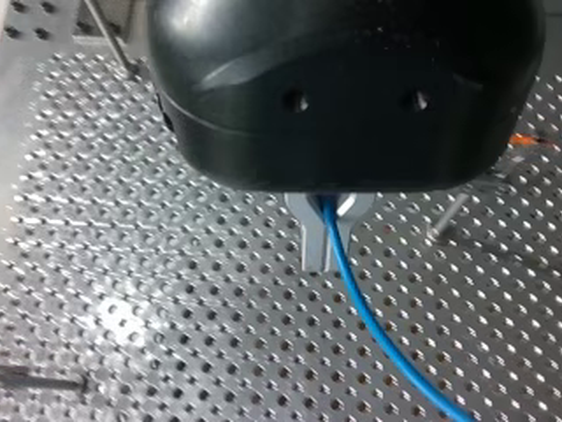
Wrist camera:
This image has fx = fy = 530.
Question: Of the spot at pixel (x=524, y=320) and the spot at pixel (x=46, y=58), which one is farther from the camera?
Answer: The spot at pixel (x=46, y=58).

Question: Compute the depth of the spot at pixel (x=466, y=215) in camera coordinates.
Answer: Around 44cm.

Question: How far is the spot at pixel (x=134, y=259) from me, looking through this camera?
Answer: Around 44cm.

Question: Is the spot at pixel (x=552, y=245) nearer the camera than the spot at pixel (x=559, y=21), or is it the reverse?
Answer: The spot at pixel (x=552, y=245).

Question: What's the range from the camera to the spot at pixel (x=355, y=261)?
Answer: Around 43cm.

